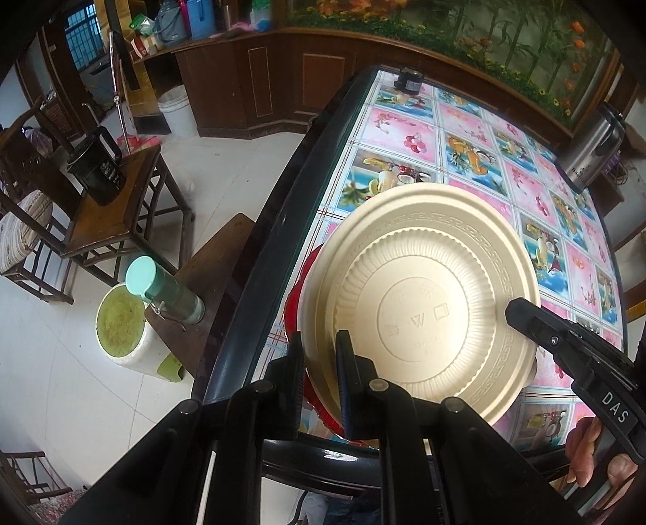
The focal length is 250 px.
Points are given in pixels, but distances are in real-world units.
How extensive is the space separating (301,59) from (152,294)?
134.3 centimetres

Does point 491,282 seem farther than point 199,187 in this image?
No

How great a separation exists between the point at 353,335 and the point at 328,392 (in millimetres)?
45

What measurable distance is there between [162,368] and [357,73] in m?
1.051

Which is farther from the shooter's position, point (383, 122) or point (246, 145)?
point (246, 145)

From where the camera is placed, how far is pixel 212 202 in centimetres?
118.6

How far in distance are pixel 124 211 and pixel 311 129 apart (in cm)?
64.5

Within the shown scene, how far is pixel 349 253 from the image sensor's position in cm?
12.4

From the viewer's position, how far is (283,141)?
1394 millimetres

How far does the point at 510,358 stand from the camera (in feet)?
0.389

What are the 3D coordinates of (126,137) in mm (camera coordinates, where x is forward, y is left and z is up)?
(1394, 1645, 1157)

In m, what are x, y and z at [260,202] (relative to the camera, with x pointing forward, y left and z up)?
(1.190, 0.299, 0.358)

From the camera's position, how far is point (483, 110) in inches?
17.80

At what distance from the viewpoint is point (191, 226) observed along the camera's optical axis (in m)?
1.122

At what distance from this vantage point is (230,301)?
0.795ft

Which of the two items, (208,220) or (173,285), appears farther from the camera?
(208,220)

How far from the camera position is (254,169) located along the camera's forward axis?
4.214ft

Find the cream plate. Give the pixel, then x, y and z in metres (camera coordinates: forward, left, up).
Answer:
[420,311], at (0.153, -0.065, -0.025)
